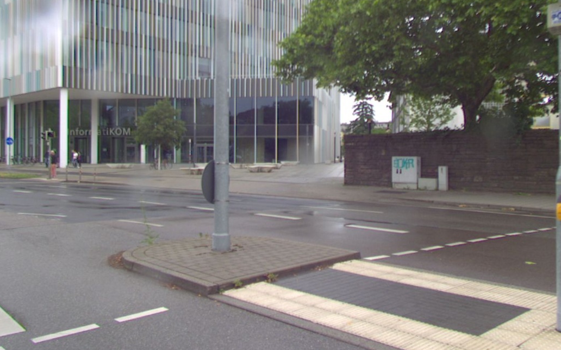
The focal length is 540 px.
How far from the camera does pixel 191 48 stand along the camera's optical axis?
219 ft

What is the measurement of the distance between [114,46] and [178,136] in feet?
65.2

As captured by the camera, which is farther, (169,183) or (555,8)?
(169,183)

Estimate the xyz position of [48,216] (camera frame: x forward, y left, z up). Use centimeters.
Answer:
(1246, 534, -94)

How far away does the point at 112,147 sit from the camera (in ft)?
221

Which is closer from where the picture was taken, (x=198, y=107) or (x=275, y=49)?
(x=198, y=107)

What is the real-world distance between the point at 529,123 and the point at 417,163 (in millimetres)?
4478

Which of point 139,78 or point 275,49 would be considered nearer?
point 139,78

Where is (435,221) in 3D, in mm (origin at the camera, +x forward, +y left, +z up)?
(12688, -3607, -1045)

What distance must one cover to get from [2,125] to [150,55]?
1215 inches

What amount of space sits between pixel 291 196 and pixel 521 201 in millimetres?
8305

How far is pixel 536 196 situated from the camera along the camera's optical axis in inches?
762

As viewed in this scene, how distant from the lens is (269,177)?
35.0 metres

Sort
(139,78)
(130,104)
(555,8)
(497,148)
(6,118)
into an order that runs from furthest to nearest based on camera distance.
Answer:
1. (6,118)
2. (130,104)
3. (139,78)
4. (497,148)
5. (555,8)

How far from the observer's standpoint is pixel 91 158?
65977 millimetres

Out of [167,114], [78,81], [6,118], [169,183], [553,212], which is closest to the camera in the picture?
[553,212]

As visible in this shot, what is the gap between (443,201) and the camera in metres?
18.5

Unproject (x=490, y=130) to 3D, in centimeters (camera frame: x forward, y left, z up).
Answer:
(2058, -794, 165)

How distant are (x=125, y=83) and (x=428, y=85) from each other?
143 feet

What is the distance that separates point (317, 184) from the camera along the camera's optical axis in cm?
2805

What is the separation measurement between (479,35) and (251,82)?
47201mm

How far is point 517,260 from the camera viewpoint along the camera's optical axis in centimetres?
2008

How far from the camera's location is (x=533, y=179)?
19932 mm
